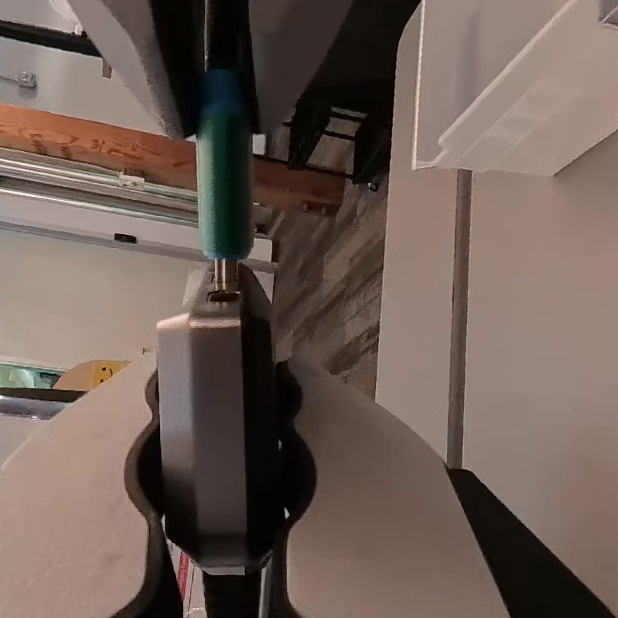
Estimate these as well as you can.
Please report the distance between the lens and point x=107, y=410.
Close to 0.101 metres.
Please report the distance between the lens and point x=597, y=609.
Close to 0.073 metres.
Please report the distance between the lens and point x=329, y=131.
Close to 3.099 metres.
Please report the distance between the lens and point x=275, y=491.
Close to 0.093 metres.
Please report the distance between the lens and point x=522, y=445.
Close to 0.442 metres.
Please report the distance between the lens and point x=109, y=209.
Close to 4.783 metres.
